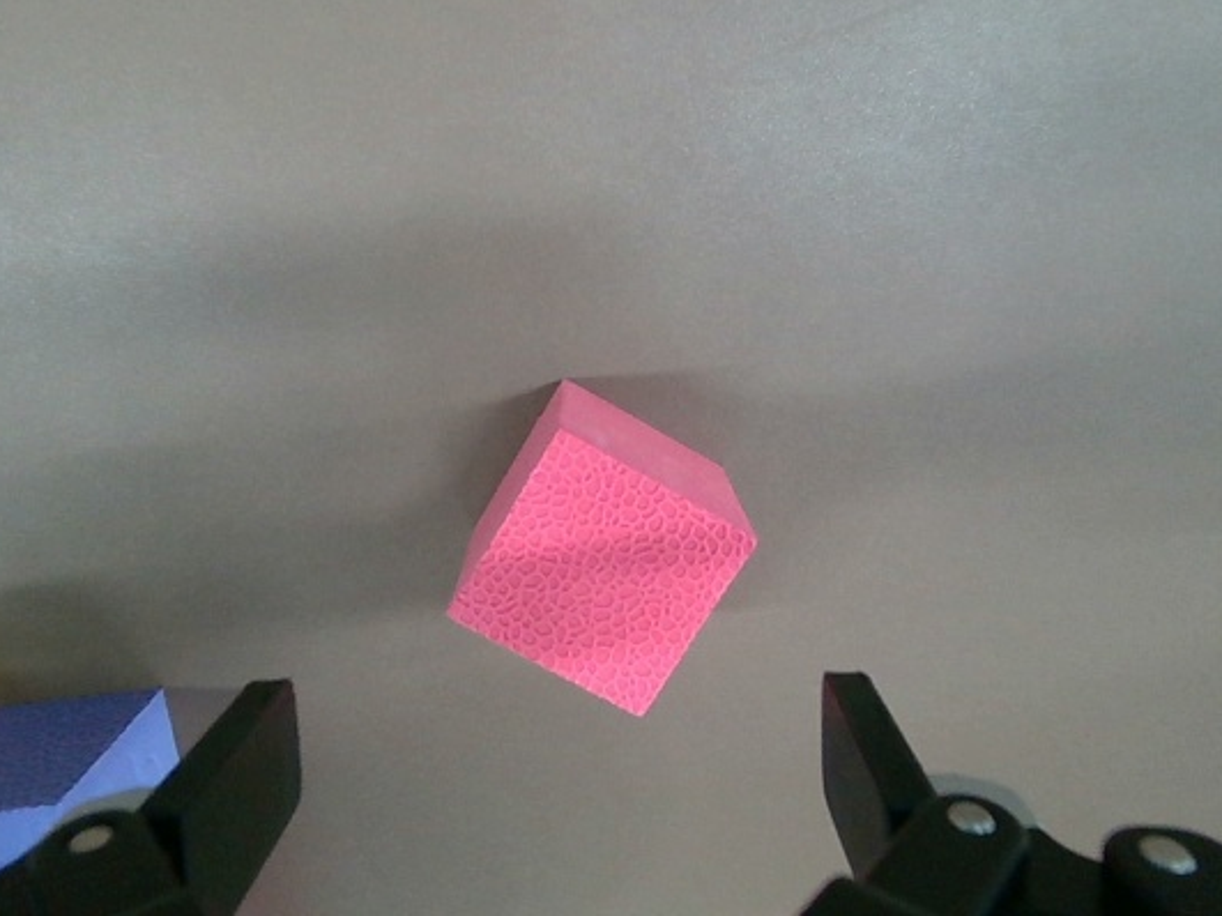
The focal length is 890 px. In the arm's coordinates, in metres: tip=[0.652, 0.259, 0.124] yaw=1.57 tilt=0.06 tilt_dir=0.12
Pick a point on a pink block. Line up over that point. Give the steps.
Pink block: pixel (611, 537)
Spot straight below the gripper: (573, 553)
Gap right in the picture ≈ 0.010 m
Gap up in the picture ≈ 0.004 m
Picture right, in the arm's axes = (cos(yaw), sin(yaw)) = (cos(1.57), sin(1.57)) = (0.001, 1.000)
Picture up, in the arm's axes = (-sin(yaw), cos(yaw)) = (-1.000, 0.001)
Move = gap right × picture right + gap up × picture up = 0.010 × (0.001, 1.000) + 0.004 × (-1.000, 0.001) = (-0.004, 0.010) m
New position = tip + move = (0.652, 0.259) + (-0.004, 0.010) = (0.648, 0.269) m
Length of the move = √((-0.004)² + 0.010²) = 0.011 m
Lined up to begin with (within 0.02 m)? 0.011 < 0.02, so yes
